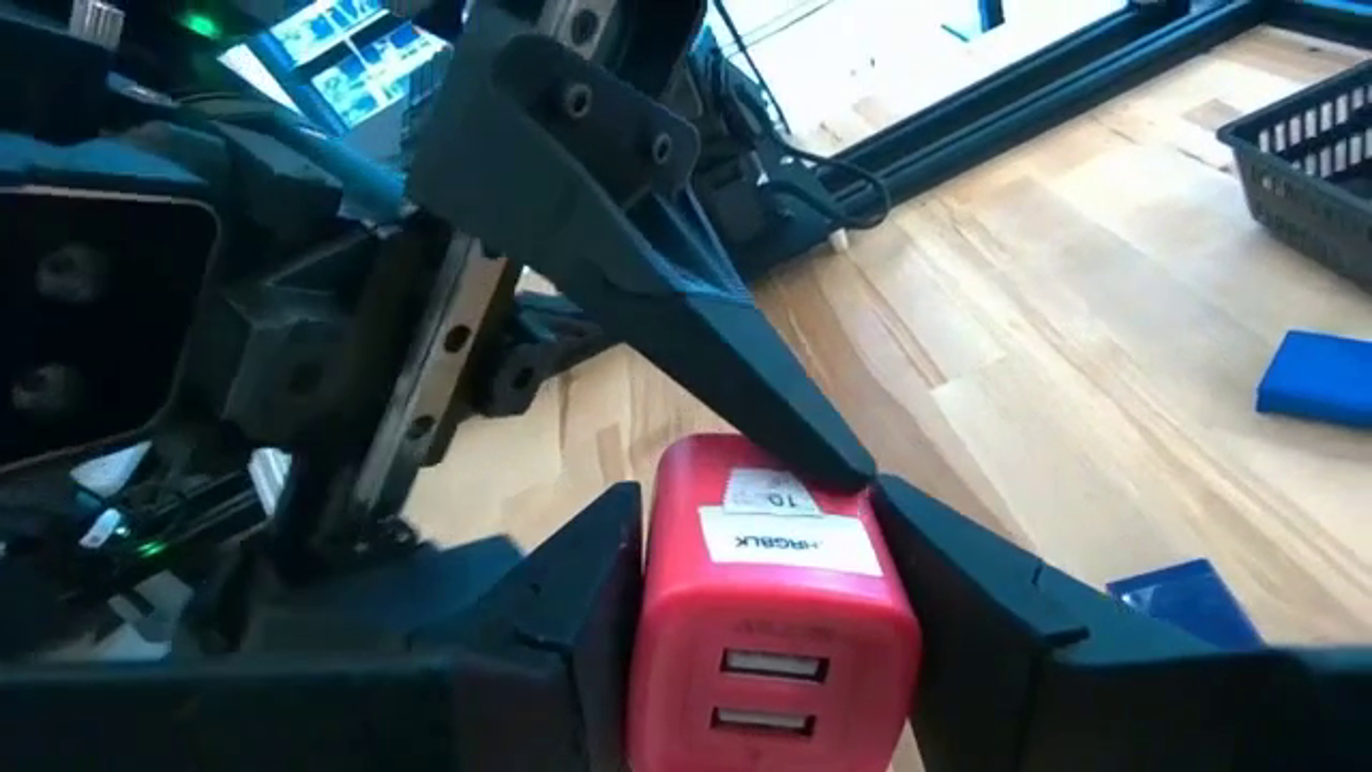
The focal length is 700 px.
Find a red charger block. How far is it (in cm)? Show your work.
Location: (762, 590)
Endpoints: (641, 600), (913, 612)
Span in the image = sqrt((913 - 641)^2 + (612 - 600)^2) = 272 px
Physical span ≈ 3.0 cm
Depth = focal length * physical span / span in the image = 700 * 3.0 / 272 = 7.7 cm
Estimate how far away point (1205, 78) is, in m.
0.45
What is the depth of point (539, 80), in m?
0.10
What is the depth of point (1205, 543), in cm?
25.7
